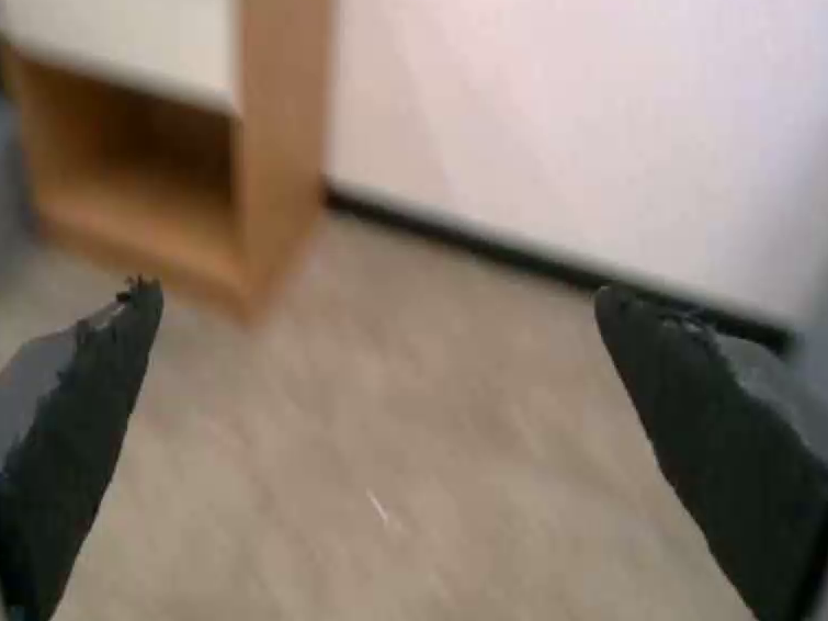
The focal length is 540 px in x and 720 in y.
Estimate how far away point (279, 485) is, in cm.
65.6
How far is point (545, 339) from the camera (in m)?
0.882
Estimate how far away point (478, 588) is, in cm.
59.4
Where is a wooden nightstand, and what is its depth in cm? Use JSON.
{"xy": [163, 51], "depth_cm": 66.7}
